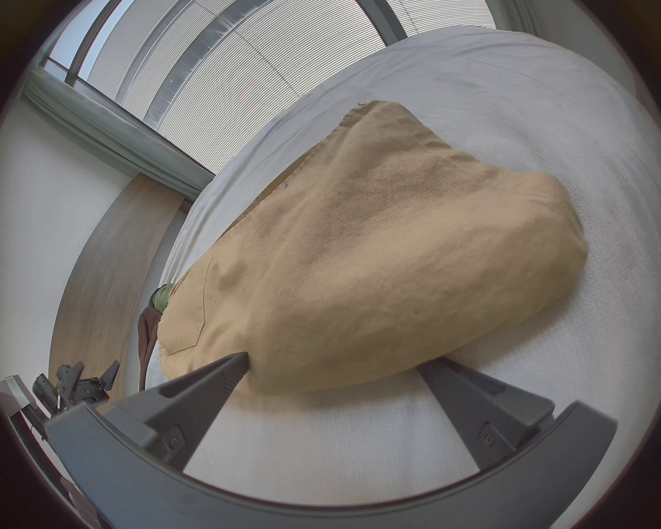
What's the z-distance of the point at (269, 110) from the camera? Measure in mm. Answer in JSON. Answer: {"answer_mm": 767}
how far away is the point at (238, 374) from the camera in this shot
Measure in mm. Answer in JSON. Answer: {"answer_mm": 77}
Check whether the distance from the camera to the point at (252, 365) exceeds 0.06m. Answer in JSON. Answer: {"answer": true}
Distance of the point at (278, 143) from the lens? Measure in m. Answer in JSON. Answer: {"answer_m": 0.356}
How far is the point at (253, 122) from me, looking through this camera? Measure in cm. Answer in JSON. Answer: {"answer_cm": 80.3}
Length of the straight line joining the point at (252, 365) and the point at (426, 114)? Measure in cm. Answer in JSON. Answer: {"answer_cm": 25.0}
